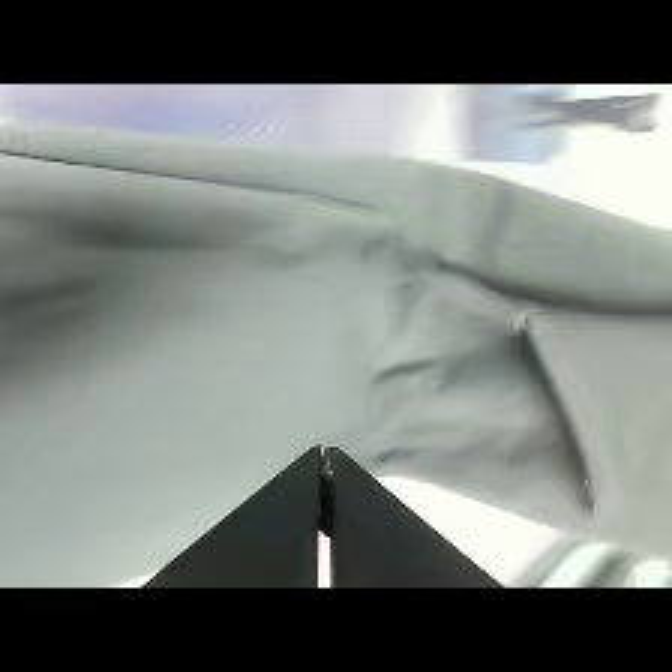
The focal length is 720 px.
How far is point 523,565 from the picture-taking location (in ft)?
2.151

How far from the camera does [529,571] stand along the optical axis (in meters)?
0.670
